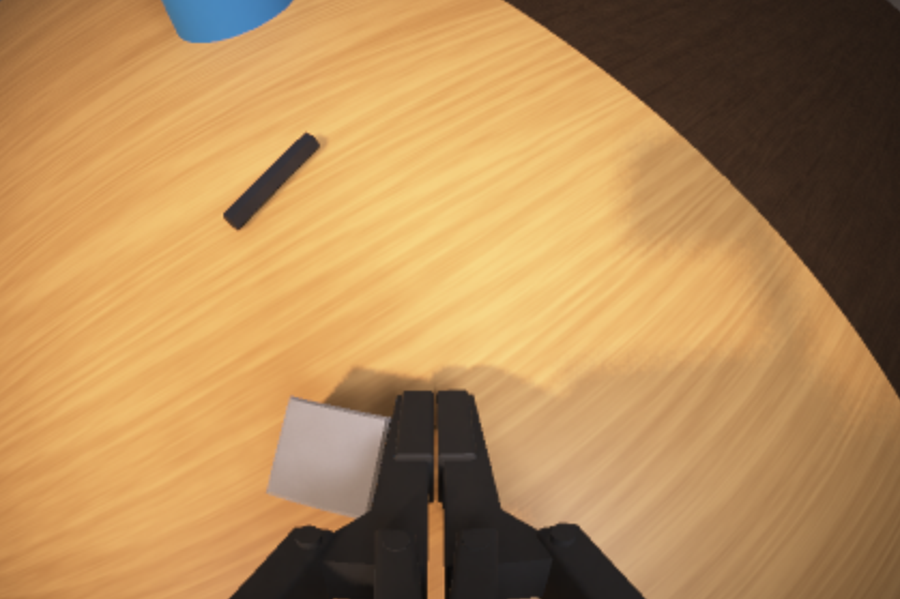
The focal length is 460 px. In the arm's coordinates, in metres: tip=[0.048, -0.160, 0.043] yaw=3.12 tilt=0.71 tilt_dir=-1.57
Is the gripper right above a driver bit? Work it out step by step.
Driver bit: pixel (271, 181)
Spot straight below the gripper: (436, 419)
Error right in the picture ≈ -0.063 m
Error up in the picture ≈ 0.088 m
Picture right, in the arm's axes = (cos(yaw), sin(yaw)) = (cos(3.12), sin(3.12)) = (-1.000, 0.022)
Picture up, in the arm's axes = (-sin(yaw), cos(yaw)) = (-0.022, -1.000)
Move = error right * picture right + error up * picture up = -0.063 * (-1.000, 0.022) + 0.088 * (-0.022, -1.000) = (0.061, -0.089) m
New position = tip + move = (0.048, -0.160) + (0.061, -0.089) = (0.109, -0.249) m
Length of the move = sqrt(0.061^2 + (-0.089)^2) = 0.108 m
Lined up (within 0.02 m)? 0.108 >= 0.02, so no
